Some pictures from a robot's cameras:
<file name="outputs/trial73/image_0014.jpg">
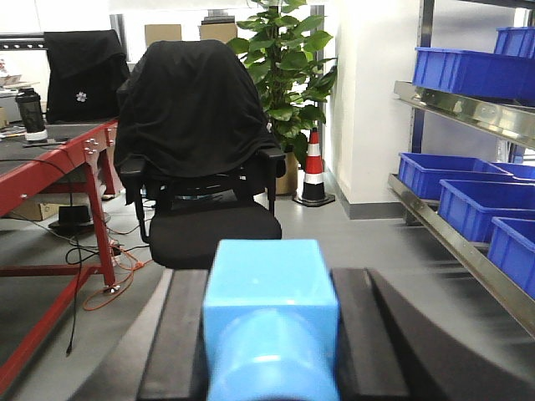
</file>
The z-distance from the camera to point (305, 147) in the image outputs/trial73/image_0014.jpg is 2.72 metres.
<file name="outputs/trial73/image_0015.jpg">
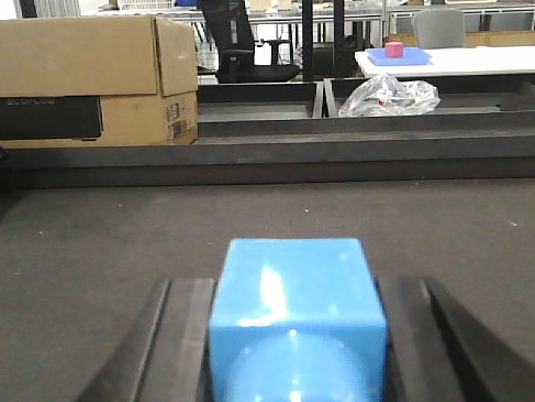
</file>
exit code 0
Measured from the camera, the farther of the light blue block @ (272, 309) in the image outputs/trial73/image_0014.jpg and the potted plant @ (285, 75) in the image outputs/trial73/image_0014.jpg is the potted plant.
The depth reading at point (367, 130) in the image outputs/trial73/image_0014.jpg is 2.31 metres.
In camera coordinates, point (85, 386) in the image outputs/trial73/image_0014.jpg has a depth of 0.07 metres.
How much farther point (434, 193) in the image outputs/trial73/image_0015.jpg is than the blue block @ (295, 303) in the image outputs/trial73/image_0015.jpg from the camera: 0.78 metres.
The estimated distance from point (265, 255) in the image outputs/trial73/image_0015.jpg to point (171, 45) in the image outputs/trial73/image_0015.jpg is 0.91 metres.
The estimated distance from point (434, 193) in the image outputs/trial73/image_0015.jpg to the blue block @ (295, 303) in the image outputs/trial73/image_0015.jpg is 0.82 metres.
